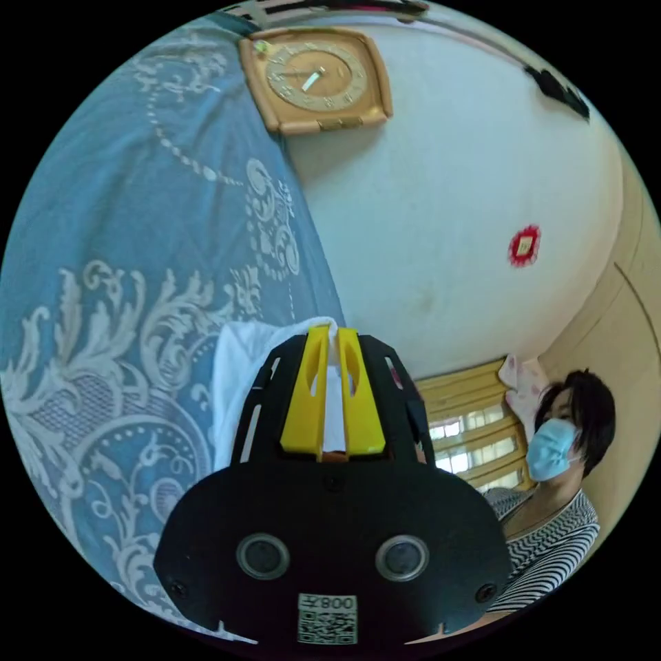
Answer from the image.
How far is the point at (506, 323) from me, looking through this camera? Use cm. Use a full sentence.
Along the camera's viewing axis, the point at (506, 323) is 130.0 cm out.

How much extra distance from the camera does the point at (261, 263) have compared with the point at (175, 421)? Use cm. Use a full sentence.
From the camera, the point at (261, 263) is more distant than the point at (175, 421) by 17.7 cm.

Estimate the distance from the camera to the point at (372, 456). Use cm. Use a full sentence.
Relative to the camera, the point at (372, 456) sits at a depth of 6.1 cm.

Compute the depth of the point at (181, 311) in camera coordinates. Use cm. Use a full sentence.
From the lens, the point at (181, 311) is about 12.5 cm away.

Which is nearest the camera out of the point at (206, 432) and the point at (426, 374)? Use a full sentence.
Depth-wise, of the point at (206, 432) and the point at (426, 374), the nearer is the point at (206, 432).

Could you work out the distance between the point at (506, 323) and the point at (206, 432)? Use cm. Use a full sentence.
The estimated distance from the point at (206, 432) to the point at (506, 323) is 203.0 cm.

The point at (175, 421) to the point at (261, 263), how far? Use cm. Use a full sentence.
The estimated distance from the point at (261, 263) to the point at (175, 421) is 24.7 cm.

